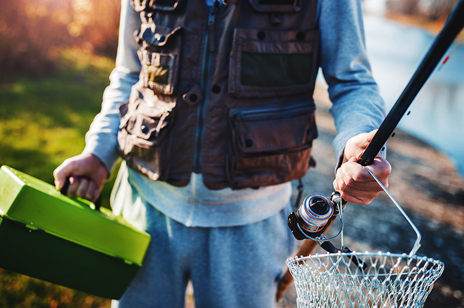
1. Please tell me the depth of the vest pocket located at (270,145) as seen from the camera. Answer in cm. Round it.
Approximately 91 centimeters.
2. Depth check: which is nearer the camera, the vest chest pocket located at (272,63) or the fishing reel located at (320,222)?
The fishing reel is closer to the camera.
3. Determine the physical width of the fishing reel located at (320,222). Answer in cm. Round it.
10 centimeters wide.
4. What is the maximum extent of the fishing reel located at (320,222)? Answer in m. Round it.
My estimate is 0.14 meters.
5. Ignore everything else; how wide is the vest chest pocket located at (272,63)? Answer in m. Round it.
It measures about 0.18 meters.
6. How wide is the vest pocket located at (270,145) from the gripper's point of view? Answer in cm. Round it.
Something like 18 centimeters.
